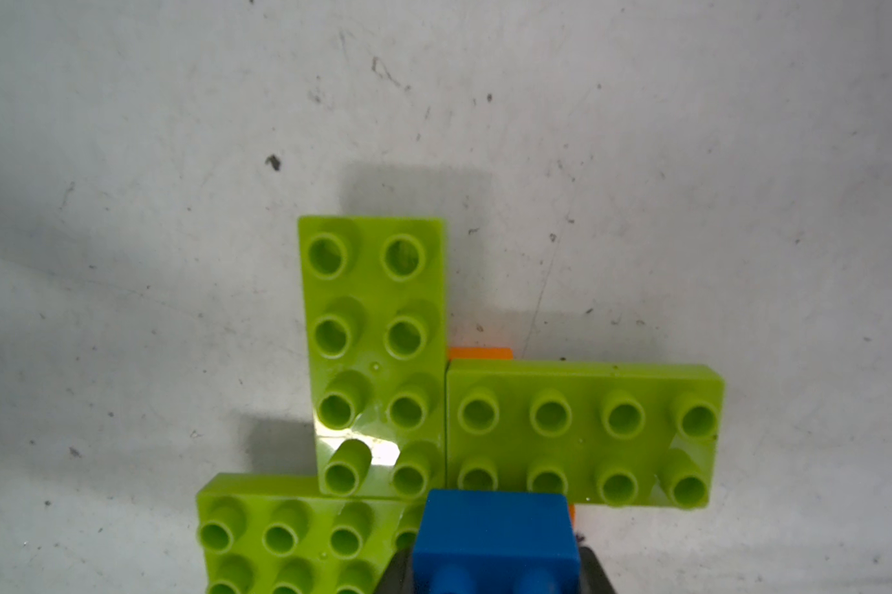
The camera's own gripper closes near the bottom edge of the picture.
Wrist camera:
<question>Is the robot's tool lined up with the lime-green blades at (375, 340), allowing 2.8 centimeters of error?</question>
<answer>no</answer>
